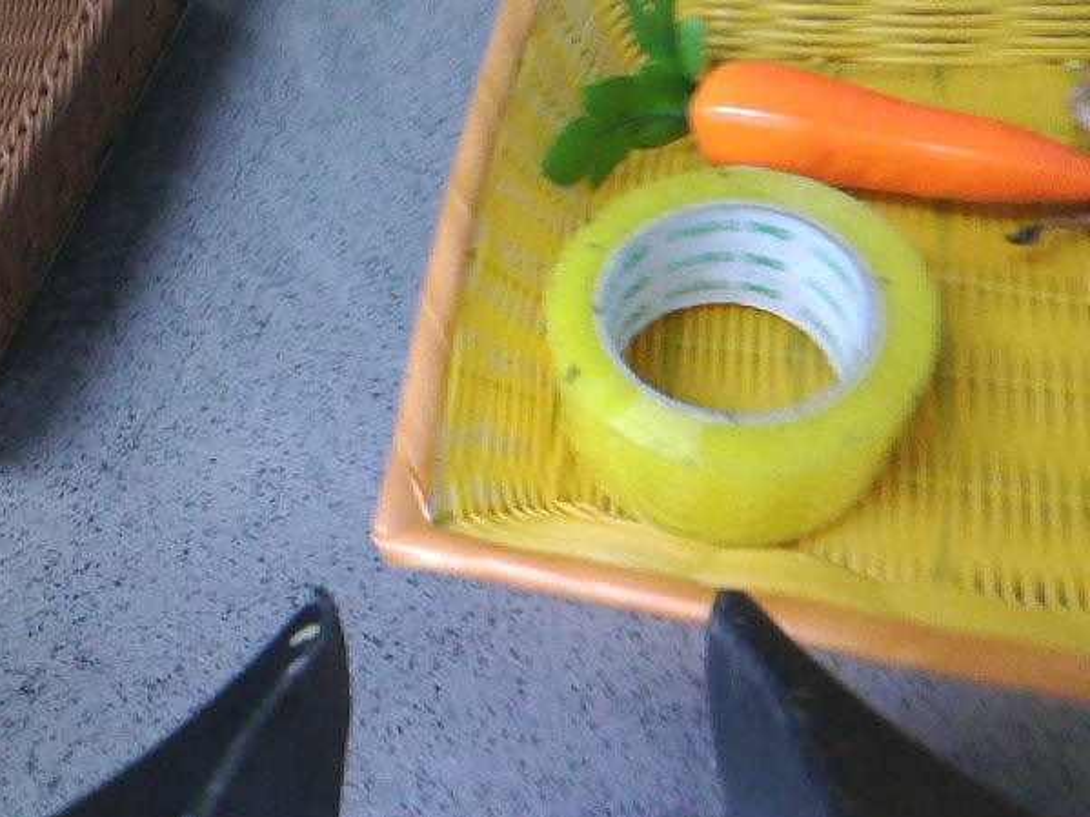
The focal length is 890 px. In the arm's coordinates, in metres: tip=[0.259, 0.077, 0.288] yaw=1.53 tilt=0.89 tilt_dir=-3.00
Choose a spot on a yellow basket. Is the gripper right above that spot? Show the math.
Yellow basket: at (958, 568)
Spot straight below the gripper: (650, 804)
Gap right in the image ≈ 0.100 m
Gap up in the image ≈ 0.060 m
Image right, in the arm's axes = (cos(yaw), sin(yaw)) = (cos(1.53), sin(1.53)) = (0.041, 0.999)
Image up, in the arm's axes = (-sin(yaw), cos(yaw)) = (-0.999, 0.041)
Move = gap right · image right + gap up · image up = 0.100 · (0.041, 0.999) + 0.060 · (-0.999, 0.041) = (-0.056, 0.102) m
Goal = tip + move = (0.259, 0.077) + (-0.056, 0.102) = (0.203, 0.179) m
Distance to move = √((-0.056)² + 0.102²) = 0.116 m
Lined up (within 0.02 m)? 0.116 ≥ 0.02, so no
